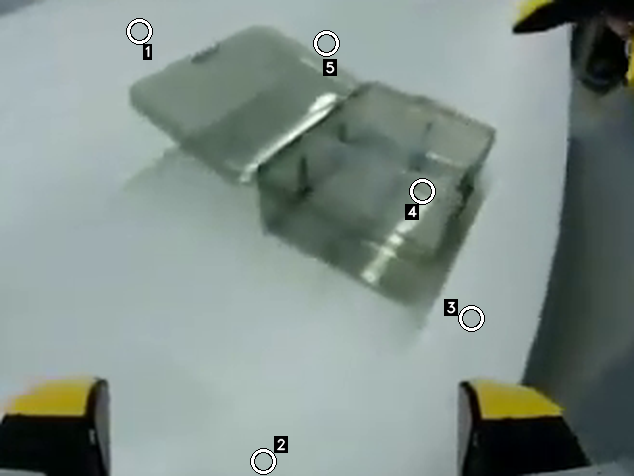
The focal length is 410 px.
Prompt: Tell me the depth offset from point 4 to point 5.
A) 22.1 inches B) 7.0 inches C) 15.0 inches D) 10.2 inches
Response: D) 10.2 inches

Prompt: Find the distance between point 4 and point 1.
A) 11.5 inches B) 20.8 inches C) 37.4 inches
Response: B) 20.8 inches

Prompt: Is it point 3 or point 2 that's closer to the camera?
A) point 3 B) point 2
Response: B) point 2

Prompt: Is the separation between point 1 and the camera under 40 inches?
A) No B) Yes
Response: B) Yes

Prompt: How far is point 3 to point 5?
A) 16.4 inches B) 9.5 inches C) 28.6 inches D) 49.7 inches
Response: A) 16.4 inches

